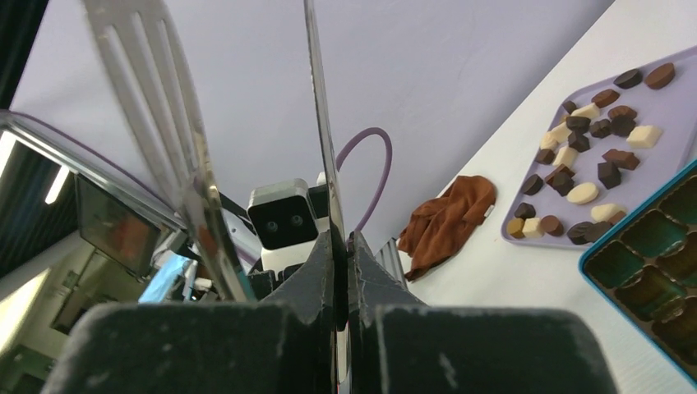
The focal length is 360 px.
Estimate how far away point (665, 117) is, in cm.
44.2
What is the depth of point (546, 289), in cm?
44.7
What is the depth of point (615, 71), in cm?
57.7
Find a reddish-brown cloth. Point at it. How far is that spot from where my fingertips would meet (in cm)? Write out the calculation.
Where the fingertips would meet: pixel (342, 238), depth ≈ 15.0 cm
Reddish-brown cloth: pixel (446, 217), depth ≈ 69.9 cm
Ahead = object depth − fingertip depth = 69.9 − 15.0 = 54.9 cm
Right of the fingertips ≈ 19.8 cm
Down from the fingertips ≈ 2.2 cm
Distance = √(ahead² + right² + down²) = √(54.9² + 19.8² + 2.2²) = 58.4 cm
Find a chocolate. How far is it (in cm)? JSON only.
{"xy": [662, 75], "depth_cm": 46.8}
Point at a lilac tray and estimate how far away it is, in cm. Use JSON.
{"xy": [664, 107], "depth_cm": 45.4}
